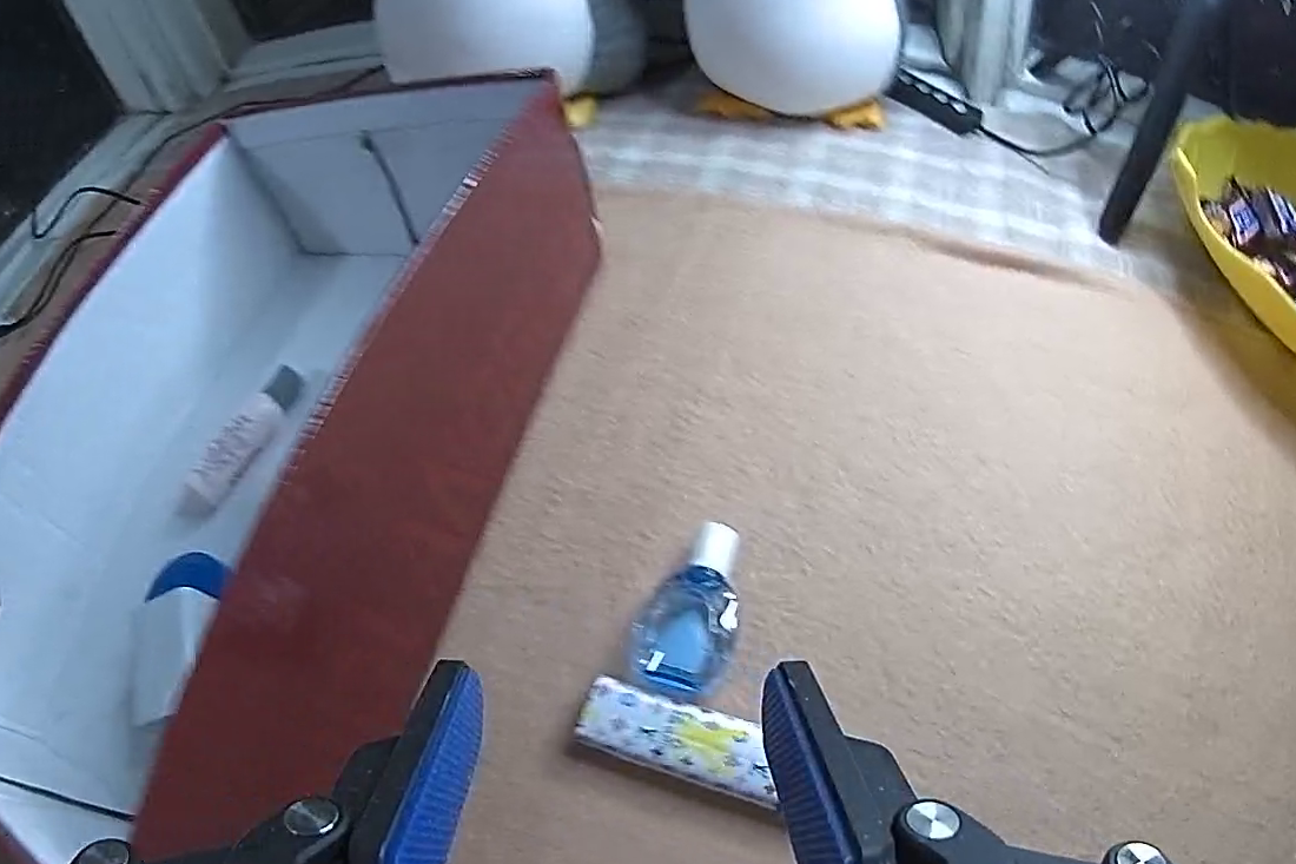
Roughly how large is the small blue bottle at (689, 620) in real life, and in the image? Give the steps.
True size ≈ 5.8 cm
Opposite edges: (662, 692), (726, 526)
Size in pixels = sqrt((726 - 662)^2 + (692 - 526)^2) = 178 px
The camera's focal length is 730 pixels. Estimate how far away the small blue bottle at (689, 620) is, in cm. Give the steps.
Depth = focal length * true size / size in pixels = 730 * 5.8 / 178 = 23.8 cm
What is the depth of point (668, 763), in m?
0.203
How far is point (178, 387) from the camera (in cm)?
31.2
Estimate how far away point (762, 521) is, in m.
0.248
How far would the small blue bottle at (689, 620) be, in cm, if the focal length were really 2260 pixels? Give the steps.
Depth = focal length * true size / size in pixels = 2260 * 5.8 / 178 = 73.6 cm
